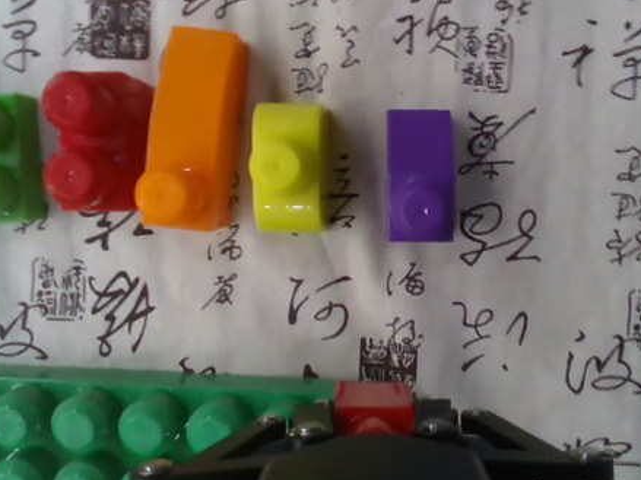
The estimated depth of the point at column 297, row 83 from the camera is 0.33 m.
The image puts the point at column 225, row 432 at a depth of 0.30 m.
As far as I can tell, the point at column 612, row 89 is 0.31 m from the camera.
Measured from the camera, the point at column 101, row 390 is 0.32 m away.
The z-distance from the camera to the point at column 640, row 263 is 0.32 m.
